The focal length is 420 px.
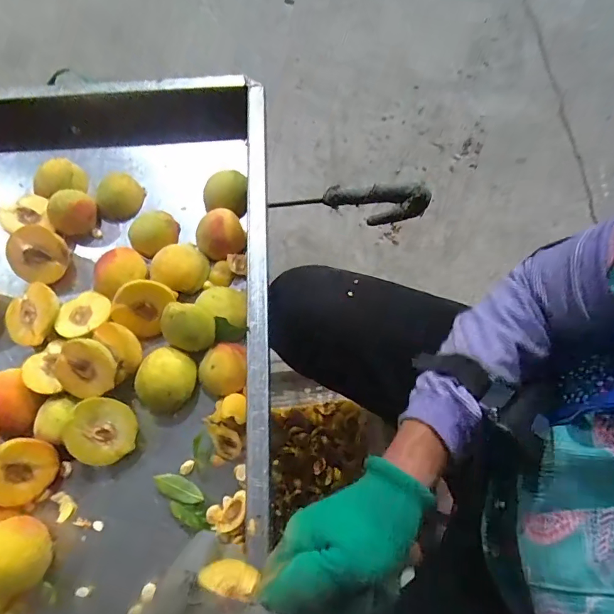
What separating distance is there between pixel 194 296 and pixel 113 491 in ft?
0.719

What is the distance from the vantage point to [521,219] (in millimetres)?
1027

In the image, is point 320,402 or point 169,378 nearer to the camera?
point 169,378

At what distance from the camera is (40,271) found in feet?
1.574

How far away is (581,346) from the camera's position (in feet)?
0.990

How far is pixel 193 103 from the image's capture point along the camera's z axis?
0.555 m

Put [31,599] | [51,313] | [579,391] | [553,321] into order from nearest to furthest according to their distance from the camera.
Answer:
[579,391] → [553,321] → [31,599] → [51,313]

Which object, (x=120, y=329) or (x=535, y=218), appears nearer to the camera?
(x=120, y=329)

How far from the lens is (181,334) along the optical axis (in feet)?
1.388

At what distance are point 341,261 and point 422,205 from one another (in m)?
0.299

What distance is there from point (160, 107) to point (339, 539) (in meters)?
0.560

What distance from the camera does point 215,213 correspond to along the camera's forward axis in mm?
482

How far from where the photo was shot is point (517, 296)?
34.4 centimetres

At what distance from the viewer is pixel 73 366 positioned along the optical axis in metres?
0.408

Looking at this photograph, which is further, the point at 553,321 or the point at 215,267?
the point at 215,267

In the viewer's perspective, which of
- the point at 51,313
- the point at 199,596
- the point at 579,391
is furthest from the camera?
the point at 51,313

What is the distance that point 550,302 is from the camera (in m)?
0.326

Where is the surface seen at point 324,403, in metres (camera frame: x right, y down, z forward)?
(0.021, 0.118, 0.508)

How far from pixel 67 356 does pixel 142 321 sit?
78mm

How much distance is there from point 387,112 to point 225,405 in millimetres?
1022

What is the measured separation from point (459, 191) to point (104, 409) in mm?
943

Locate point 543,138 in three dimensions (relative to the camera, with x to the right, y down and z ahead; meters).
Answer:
(0.639, -0.456, 1.124)

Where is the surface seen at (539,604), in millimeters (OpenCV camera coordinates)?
(154, 198, 276)
